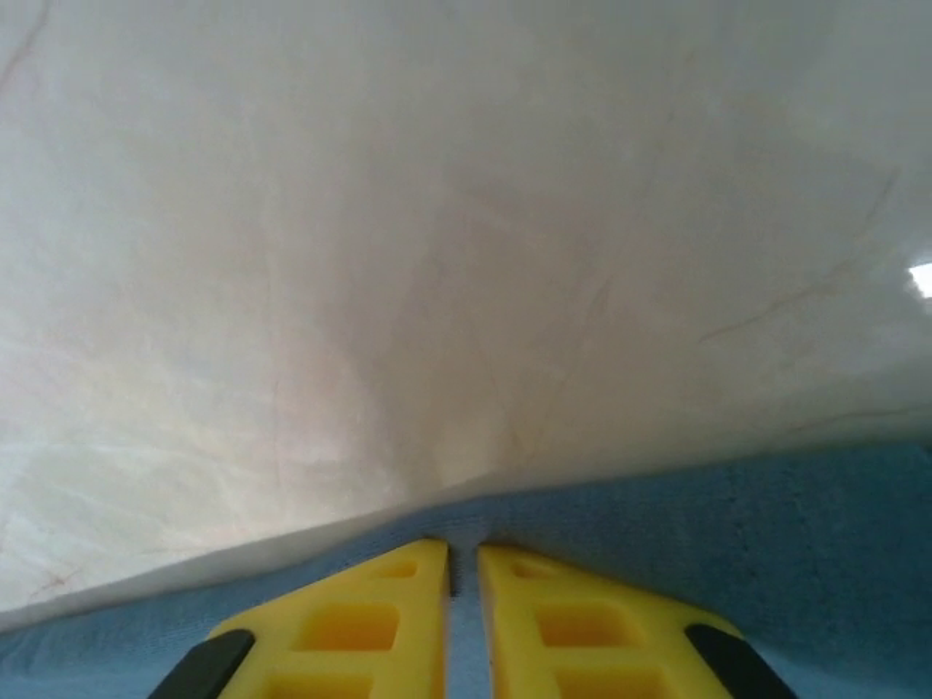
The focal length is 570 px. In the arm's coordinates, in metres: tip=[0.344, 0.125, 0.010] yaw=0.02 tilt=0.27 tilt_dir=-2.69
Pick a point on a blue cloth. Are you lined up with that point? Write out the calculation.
Blue cloth: pixel (807, 549)
Spot straight below the gripper: (468, 567)
Offset right in the image ≈ 0.041 m
Offset up in the image ≈ 0.024 m
Image right, in the arm's axes = (cos(yaw), sin(yaw)) = (cos(0.02), sin(0.02)) = (1.000, 0.020)
Image up, in the arm's axes = (-sin(yaw), cos(yaw)) = (-0.020, 1.000)
Move = offset right · image right + offset up · image up = 0.041 · (1.000, 0.020) + 0.024 · (-0.020, 1.000) = (0.041, 0.025) m
Goal = tip + move = (0.344, 0.125) + (0.041, 0.025) = (0.385, 0.150) m
Length of the move = √(0.041² + 0.025²) = 0.048 m
Lined up (within 0.02 m)? 0.048 ≥ 0.02, so no
